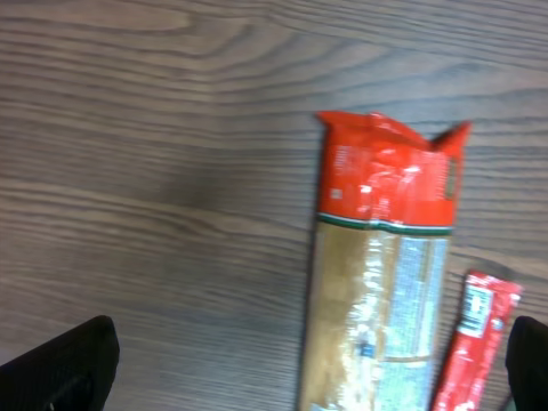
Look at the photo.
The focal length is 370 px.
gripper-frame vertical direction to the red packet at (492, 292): down
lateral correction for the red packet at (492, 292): right
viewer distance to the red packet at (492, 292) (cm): 25
